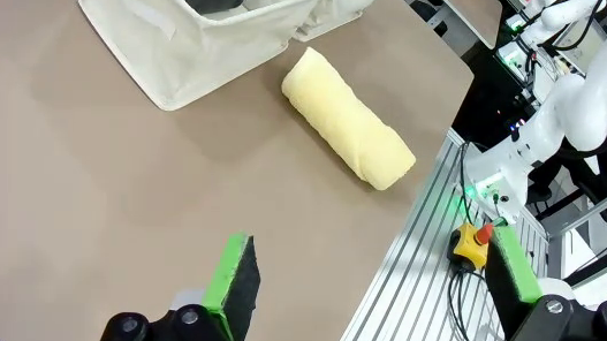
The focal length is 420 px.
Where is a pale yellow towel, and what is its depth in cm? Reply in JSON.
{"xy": [315, 89], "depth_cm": 55.7}
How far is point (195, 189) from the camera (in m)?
0.414
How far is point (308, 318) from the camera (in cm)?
40.8
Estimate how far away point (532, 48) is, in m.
2.132
